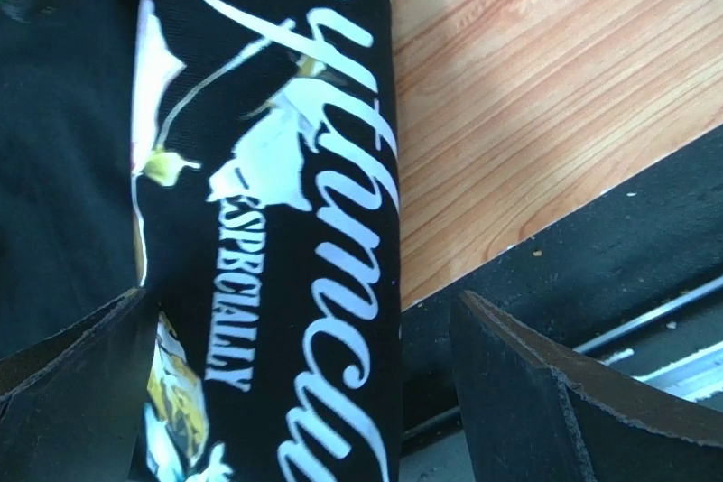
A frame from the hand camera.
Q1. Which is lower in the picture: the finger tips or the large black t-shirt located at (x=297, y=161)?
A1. The finger tips.

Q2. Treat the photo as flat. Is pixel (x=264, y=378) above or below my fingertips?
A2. Below.

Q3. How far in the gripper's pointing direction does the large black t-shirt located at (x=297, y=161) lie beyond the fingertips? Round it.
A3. 2 centimeters.

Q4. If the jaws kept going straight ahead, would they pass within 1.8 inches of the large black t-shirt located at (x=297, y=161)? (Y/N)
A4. Y.

